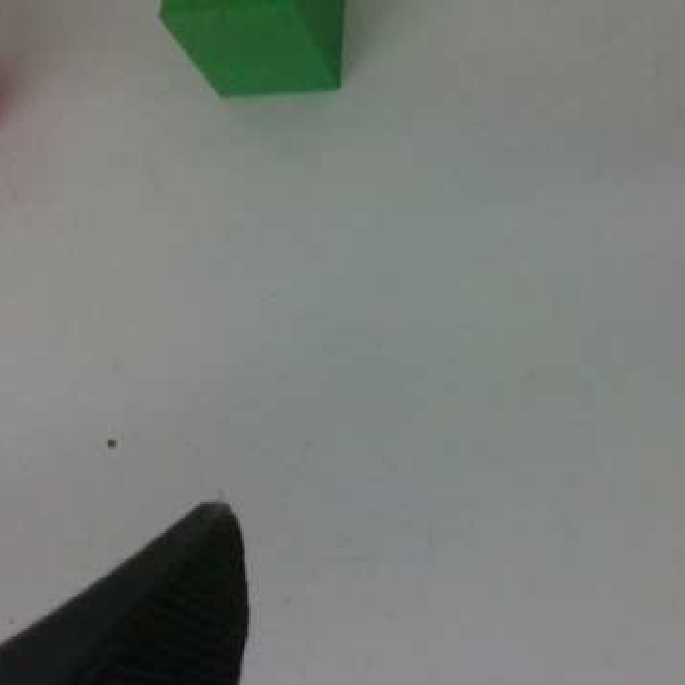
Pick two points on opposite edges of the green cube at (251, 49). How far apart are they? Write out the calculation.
Actual size ≈ 6.0 cm
Opposite edges: (183, 49), (341, 49)
Size in pixels = 341 - 183 = 158 px
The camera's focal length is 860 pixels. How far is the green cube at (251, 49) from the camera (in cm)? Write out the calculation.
Distance from the camera = focal length × actual size / size in pixels = 860 × 6.0 / 158 = 32.7 cm
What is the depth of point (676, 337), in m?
0.292
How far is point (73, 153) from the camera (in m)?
0.361
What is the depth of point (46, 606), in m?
0.303
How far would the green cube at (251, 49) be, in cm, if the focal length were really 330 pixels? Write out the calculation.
Distance from the camera = focal length × actual size / size in pixels = 330 × 6.0 / 158 = 12.5 cm
